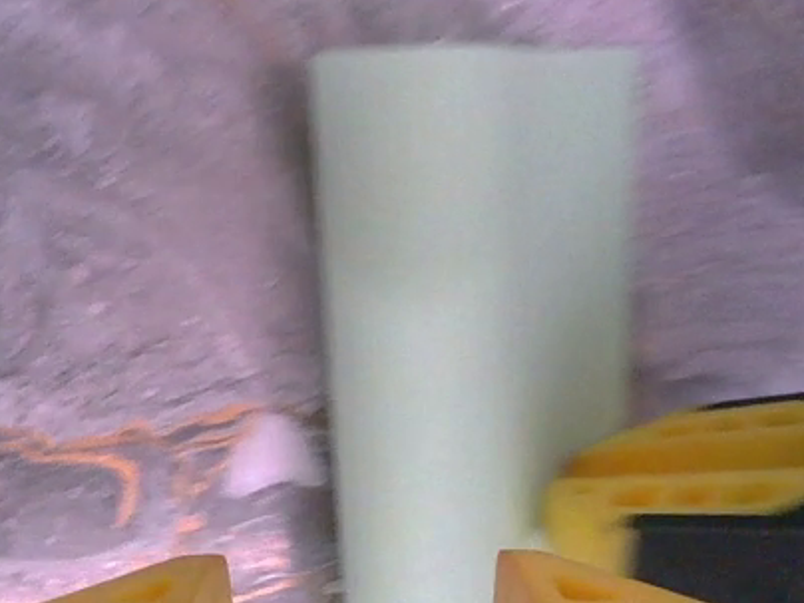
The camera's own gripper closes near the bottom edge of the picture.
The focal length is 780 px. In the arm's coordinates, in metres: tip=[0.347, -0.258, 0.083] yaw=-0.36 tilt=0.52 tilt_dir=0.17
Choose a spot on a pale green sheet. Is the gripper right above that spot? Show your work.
Pale green sheet: pixel (472, 162)
Where the gripper would land: (206, 423)
Offset right in the picture ≈ 0.058 m
Offset up in the picture ≈ 0.050 m
Picture right, in the arm's axes = (cos(yaw), sin(yaw)) = (cos(-0.36), sin(-0.36)) = (0.936, -0.352)
Picture up, in the arm's axes = (-sin(yaw), cos(yaw)) = (0.352, 0.936)
Move = offset right · picture right + offset up · picture up = 0.058 · (0.936, -0.352) + 0.050 · (0.352, 0.936) = (0.072, 0.026) m
Target = tip + move = (0.347, -0.258) + (0.072, 0.026) = (0.419, -0.232) m
Distance to move = √(0.072² + 0.026²) = 0.077 m
Lined up (within 0.02 m)? 0.077 ≥ 0.02, so no
